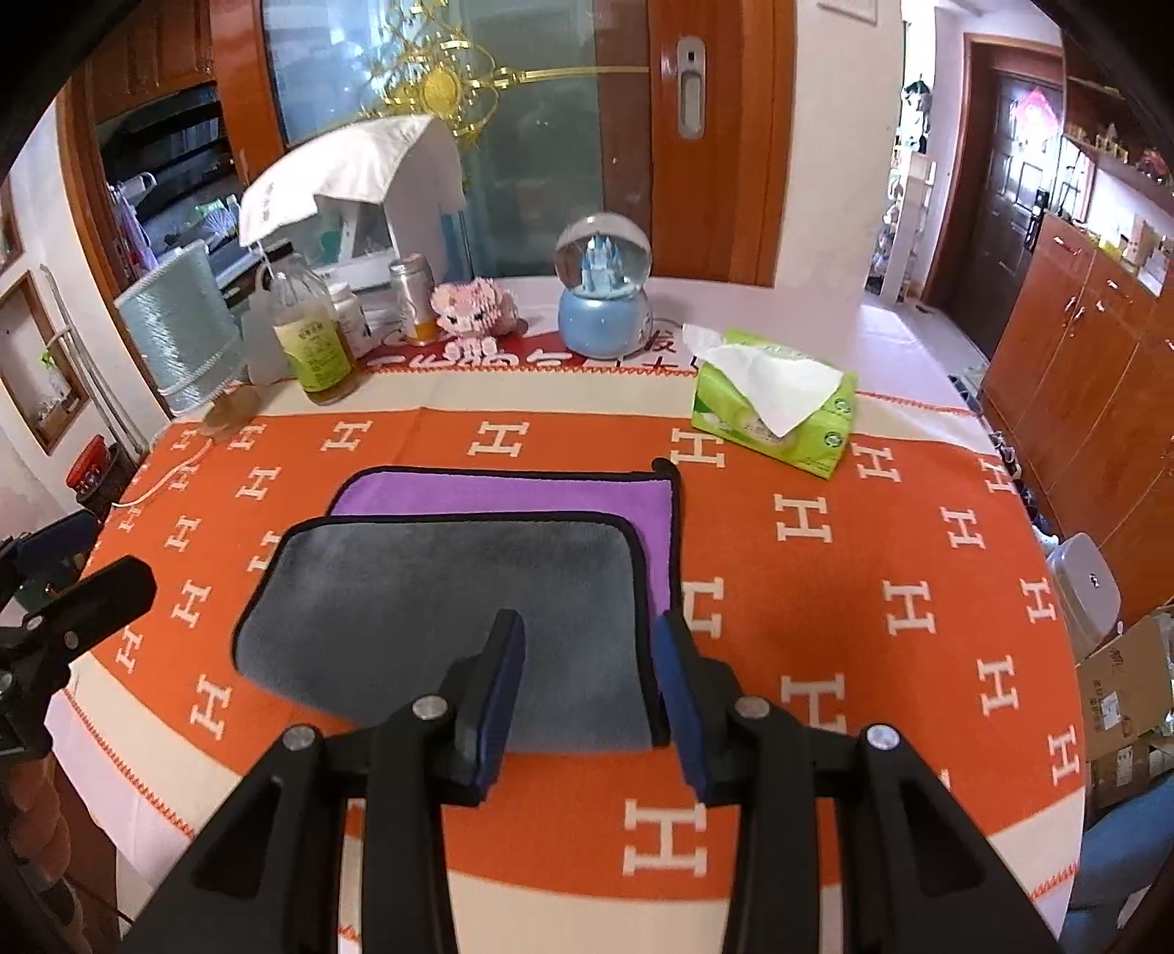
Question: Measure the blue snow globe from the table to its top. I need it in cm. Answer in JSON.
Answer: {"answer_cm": 14.2}

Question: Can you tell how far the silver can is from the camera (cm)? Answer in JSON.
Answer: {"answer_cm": 45.2}

